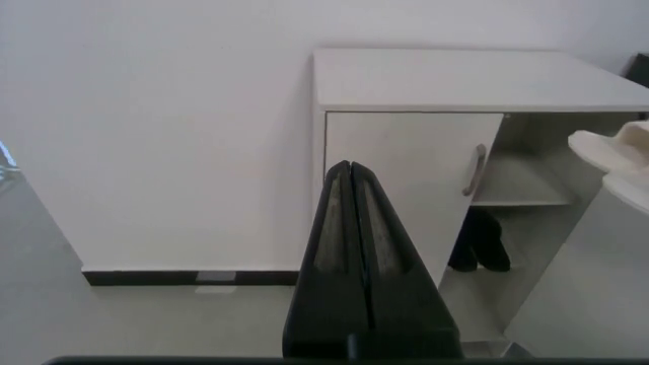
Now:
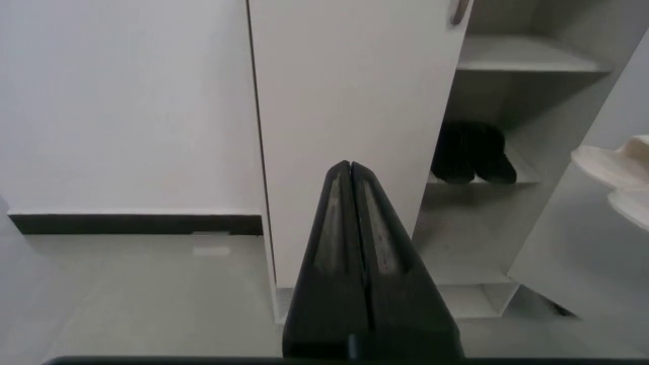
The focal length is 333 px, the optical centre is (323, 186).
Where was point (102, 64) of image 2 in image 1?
[165, 166]
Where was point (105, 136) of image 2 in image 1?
[163, 215]
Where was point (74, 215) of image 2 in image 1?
[132, 273]
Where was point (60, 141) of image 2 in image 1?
[126, 219]
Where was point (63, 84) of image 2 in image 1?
[133, 180]
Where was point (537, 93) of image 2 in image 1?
hidden
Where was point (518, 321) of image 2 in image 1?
out of view
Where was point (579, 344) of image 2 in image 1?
out of view
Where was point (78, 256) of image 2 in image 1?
[137, 308]
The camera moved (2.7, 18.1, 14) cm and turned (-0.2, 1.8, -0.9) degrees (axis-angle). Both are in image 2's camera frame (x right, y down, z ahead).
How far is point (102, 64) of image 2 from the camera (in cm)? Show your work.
Match in image 1: (165, 166)
Lens distortion: small
Without the rotation = (165, 166) rotated by (0.2, -1.8, 0.9) degrees = (152, 162)
Shift in y = 162 − 64 = 98 px
Pixels from centre = 162 − 186 = -24 px
Depth = (focal length × move down − pixels from centre × move ahead) / shift = (333 × 18.1 − (-24) × 14) / 98 = (6027.3 − (-336)) / 98 = 6363.3 / 98 = 64.9 cm
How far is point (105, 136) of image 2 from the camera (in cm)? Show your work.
Match in image 1: (163, 215)
Lens distortion: small
Without the rotation = (163, 215) rotated by (0.2, -1.8, 0.9) degrees = (150, 212)
Shift in y = 212 − 136 = 76 px
Pixels from centre = 212 − 186 = 26 px
Depth = (focal length × move down − pixels from centre × move ahead) / shift = (333 × 18.1 − 26 × 14) / 76 = (6027.3 − 364) / 76 = 5663.3 / 76 = 74.5 cm
